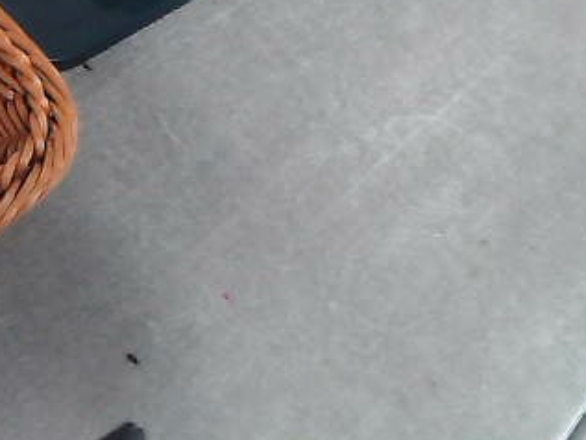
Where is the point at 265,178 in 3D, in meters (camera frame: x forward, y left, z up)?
(0.362, 0.012, 0.018)

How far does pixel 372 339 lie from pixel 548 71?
0.181 metres

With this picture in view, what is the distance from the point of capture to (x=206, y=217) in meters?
0.348

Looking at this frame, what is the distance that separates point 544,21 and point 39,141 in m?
0.282

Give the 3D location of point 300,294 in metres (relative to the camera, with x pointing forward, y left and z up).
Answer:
(0.348, -0.003, -0.031)

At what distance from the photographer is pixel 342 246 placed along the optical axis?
361mm

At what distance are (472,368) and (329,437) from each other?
7.2cm

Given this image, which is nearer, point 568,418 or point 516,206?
point 568,418

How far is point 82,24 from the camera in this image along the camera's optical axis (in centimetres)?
35.9

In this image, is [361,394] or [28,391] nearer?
[28,391]

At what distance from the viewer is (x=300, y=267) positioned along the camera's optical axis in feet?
1.156

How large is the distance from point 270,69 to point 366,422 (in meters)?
0.161

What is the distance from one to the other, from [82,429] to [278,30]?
0.636 feet

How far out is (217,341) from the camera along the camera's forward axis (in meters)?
0.332

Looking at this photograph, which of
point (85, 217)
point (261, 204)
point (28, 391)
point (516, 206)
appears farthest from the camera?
point (516, 206)

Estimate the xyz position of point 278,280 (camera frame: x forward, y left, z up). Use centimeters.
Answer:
(34.8, 0.6, -2.5)

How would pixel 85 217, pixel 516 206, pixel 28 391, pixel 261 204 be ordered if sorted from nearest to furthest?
1. pixel 28 391
2. pixel 85 217
3. pixel 261 204
4. pixel 516 206

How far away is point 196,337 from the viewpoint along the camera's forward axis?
0.331 m

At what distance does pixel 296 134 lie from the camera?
14.71 inches

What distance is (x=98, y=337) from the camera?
321mm

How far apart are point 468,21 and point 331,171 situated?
4.73 inches

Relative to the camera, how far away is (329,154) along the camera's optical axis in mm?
375

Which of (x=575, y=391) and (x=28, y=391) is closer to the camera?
(x=28, y=391)
